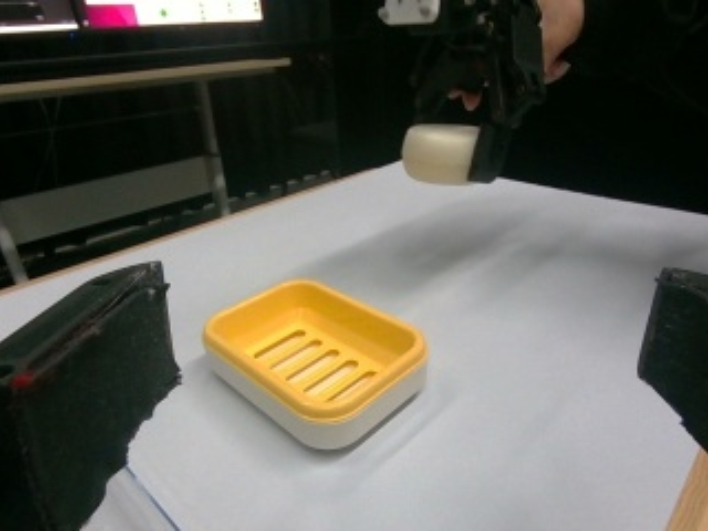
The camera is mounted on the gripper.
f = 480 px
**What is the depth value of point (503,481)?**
Point (503,481) sits 23.7 cm from the camera.

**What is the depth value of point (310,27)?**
Point (310,27) sits 237.2 cm from the camera.

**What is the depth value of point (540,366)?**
Point (540,366) sits 31.6 cm from the camera.

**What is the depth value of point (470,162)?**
Point (470,162) sits 33.5 cm from the camera.

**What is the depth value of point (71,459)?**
Point (71,459) sits 6.2 cm from the camera.

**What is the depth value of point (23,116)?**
Point (23,116) sits 188.7 cm from the camera.

